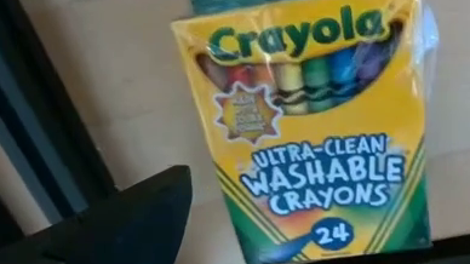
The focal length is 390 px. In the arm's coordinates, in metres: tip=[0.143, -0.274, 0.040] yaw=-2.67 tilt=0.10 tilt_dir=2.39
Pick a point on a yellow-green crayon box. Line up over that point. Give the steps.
Yellow-green crayon box: pixel (303, 70)
Going straight down, the gripper lands at: (320, 150)
Error right in the picture ≈ -0.006 m
Error up in the picture ≈ 0.026 m
Picture right, in the arm's axes = (cos(yaw), sin(yaw)) = (cos(-2.67), sin(-2.67)) = (-0.891, -0.454)
Picture up, in the arm's axes = (-sin(yaw), cos(yaw)) = (0.454, -0.891)
Move = error right * picture right + error up * picture up = -0.006 * (-0.891, -0.454) + 0.026 * (0.454, -0.891) = (0.017, -0.020) m
Goal = tip + move = (0.143, -0.274) + (0.017, -0.020) = (0.160, -0.294) m
Distance to move = sqrt(0.017^2 + (-0.020)^2) = 0.026 m
Lined up before moving (within 0.02 m)? 0.026 >= 0.02, so no
